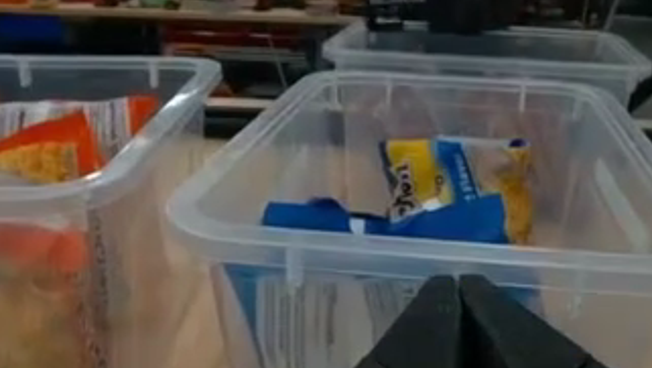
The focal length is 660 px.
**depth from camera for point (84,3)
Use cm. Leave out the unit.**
309.6

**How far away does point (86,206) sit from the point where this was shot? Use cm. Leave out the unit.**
25.0

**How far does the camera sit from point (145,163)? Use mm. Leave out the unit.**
284

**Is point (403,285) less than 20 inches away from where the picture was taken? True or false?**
true

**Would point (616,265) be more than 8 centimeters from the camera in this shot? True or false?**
true

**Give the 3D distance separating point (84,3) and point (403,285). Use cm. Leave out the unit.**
320.7

